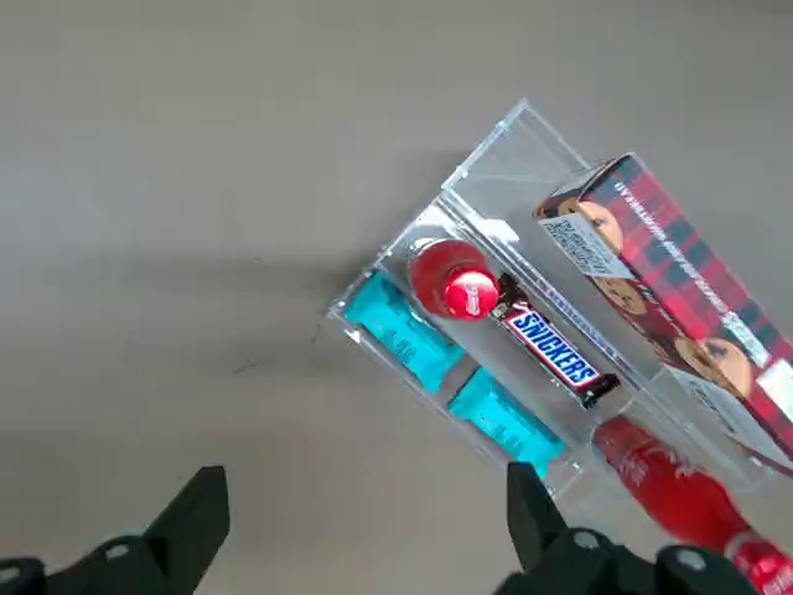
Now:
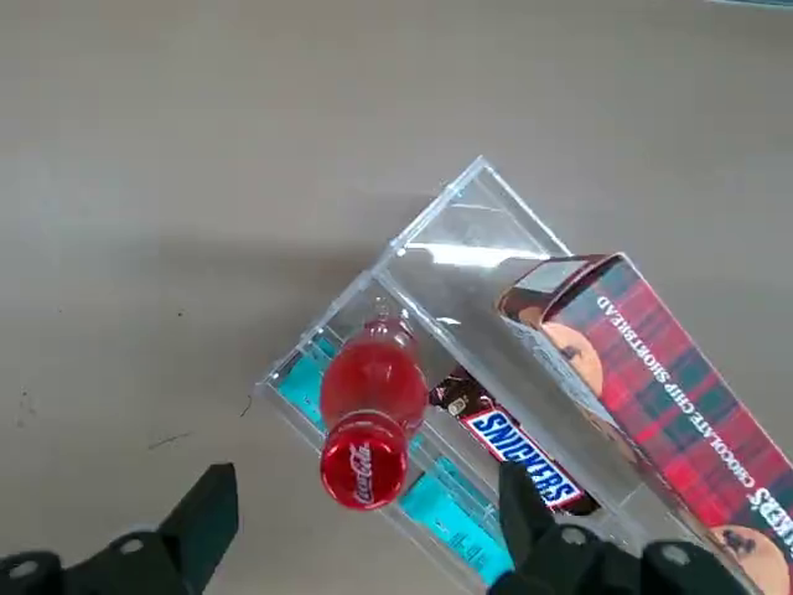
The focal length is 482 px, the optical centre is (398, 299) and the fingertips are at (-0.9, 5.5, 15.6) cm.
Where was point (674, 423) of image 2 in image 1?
[670, 268]
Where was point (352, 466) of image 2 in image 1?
[465, 289]
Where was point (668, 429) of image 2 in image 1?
[666, 272]
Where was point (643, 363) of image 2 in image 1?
[648, 227]
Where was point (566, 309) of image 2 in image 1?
[594, 192]
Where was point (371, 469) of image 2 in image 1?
[477, 290]
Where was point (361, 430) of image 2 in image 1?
[467, 269]
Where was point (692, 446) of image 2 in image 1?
[682, 284]
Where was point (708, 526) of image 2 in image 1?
[695, 339]
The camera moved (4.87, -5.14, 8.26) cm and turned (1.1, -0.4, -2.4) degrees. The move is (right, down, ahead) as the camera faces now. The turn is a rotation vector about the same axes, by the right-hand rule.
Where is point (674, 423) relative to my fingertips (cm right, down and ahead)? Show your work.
In image 1: (670, 268)
Lens distortion: small
Corrected for the turn = (670, 268) rotated by (-1.1, 0.4, 2.4) degrees = (675, 289)
Parallax in y = 289 - 423 = -134 px
Pixels from centre = 289 - 299 = -10 px
Depth = (focal length * move down - pixels from centre * move ahead) / parallax = (482 * (-5.14) - (-10) * 8.26) / (-134) = (-2477.48 - (-82.6)) / (-134) = -2394.88 / (-134) = 17.9 cm
Right of the camera ≈ 10.4 cm
Down from the camera ≈ 4.6 cm
Offset = (right, down, depth) - fingertips = (10.4, 4.6, 17.9) - (-0.9, 5.5, 15.6) = (11.3, -0.9, 2.3) cm
Between the fingers? no
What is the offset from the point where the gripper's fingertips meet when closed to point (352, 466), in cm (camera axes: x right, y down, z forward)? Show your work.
In image 1: (465, 289)
Lens distortion: small
Corrected for the turn = (465, 289) rotated by (-1.1, 0.4, 2.4) degrees = (469, 301)
Parallax in y = 301 - 466 = -165 px
Pixels from centre = 301 - 299 = 2 px
Depth = (focal length * move down - pixels from centre * move ahead) / parallax = (482 * (-5.14) - 2 * 8.26) / (-165) = (-2477.48 - 16.52) / (-165) = -2494 / (-165) = 15.1 cm
Right of the camera = (x - centre x) * depth / focal length = (352 - 398) * 15.1 / 482 = -1.4 cm
Down from the camera = (y - centre y) * depth / focal length = (466 - 299) * 15.1 / 482 = 5.2 cm
Offset = (right, down, depth) - fingertips = (-1.4, 5.2, 15.1) - (-0.9, 5.5, 15.6) = (-0.5, -0.3, -0.5) cm
Between the fingers? yes
